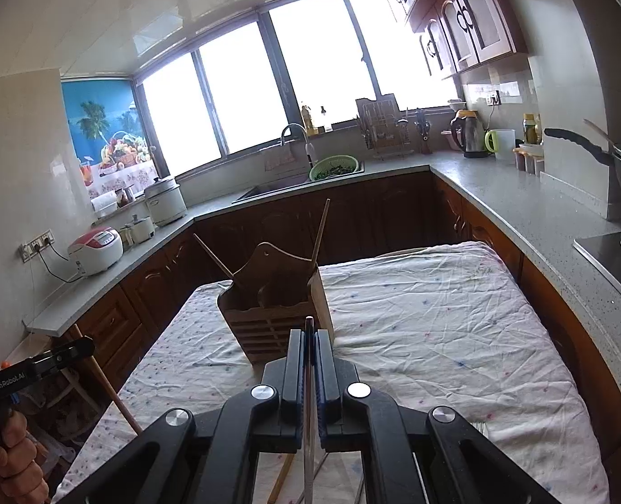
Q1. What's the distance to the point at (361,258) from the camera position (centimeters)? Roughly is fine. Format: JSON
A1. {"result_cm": 160}

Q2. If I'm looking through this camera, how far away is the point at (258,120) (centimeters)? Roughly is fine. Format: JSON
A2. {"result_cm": 207}

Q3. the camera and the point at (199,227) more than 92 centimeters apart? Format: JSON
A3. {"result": true}

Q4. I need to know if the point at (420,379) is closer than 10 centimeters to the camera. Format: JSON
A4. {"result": false}

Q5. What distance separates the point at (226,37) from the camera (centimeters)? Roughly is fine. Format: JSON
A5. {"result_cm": 175}

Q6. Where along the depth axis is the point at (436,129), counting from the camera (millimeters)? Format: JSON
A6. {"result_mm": 1562}

